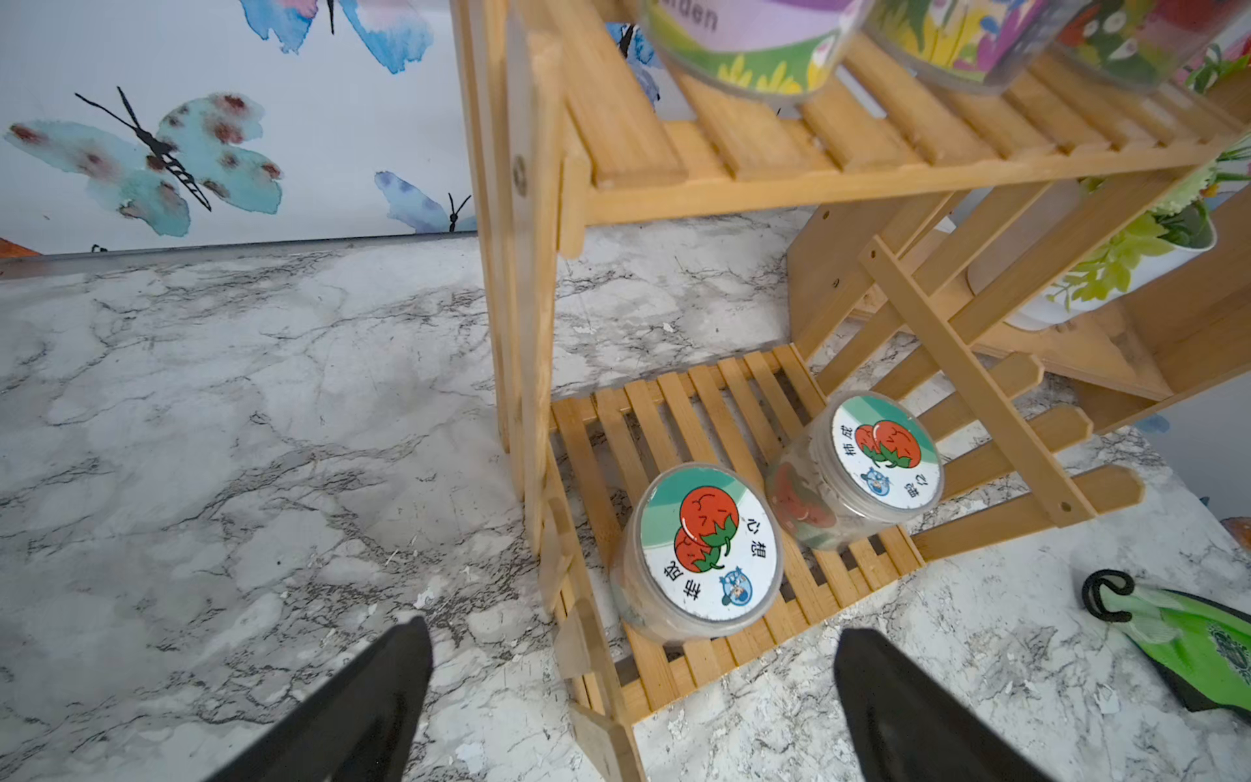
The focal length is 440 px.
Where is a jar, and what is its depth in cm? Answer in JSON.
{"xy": [697, 563], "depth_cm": 22.2}
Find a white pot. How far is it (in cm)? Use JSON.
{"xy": [1040, 313], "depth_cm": 39.8}
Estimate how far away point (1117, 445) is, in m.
0.50
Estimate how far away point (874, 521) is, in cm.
27.3
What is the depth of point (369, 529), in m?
0.30
